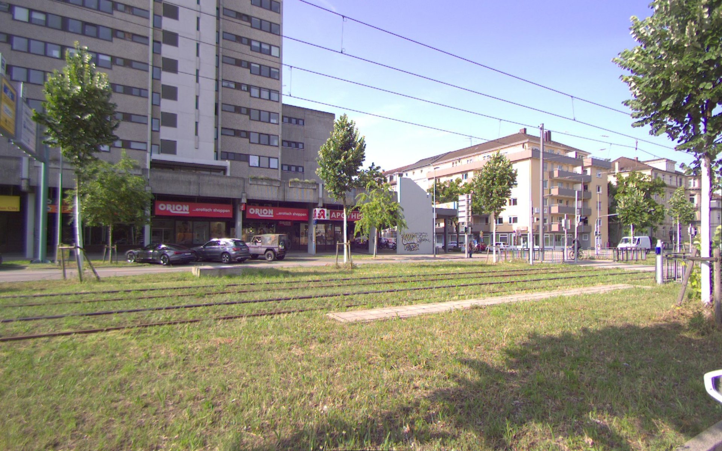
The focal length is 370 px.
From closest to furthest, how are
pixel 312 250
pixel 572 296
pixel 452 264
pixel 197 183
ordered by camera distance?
1. pixel 572 296
2. pixel 452 264
3. pixel 197 183
4. pixel 312 250

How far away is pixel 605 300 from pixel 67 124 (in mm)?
15063

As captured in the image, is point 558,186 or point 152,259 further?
point 558,186

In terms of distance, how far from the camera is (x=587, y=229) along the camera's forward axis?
6369cm

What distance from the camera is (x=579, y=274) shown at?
47.0 ft

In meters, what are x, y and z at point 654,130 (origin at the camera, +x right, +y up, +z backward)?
(5.10, 1.65, -6.50)

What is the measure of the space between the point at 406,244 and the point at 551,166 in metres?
34.3

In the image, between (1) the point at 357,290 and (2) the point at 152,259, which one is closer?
(1) the point at 357,290

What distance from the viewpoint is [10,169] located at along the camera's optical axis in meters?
24.5

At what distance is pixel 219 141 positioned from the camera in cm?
4356

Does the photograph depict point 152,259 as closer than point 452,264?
No

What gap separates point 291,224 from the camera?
137 feet

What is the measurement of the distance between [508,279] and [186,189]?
26.4 metres

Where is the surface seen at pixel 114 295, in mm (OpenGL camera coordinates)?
(-5620, -1454, -8344)

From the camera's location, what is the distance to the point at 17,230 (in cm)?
2998

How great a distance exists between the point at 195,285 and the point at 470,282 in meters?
7.88

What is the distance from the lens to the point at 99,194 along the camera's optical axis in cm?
2229

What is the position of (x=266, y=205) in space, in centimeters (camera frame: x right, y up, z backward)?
(-910, 209, -3467)

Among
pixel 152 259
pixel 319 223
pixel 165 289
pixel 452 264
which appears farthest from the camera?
pixel 319 223

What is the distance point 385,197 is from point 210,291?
1001 inches

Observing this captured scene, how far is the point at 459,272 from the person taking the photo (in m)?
14.4

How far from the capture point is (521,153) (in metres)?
58.3

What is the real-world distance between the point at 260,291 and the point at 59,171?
25.6 metres
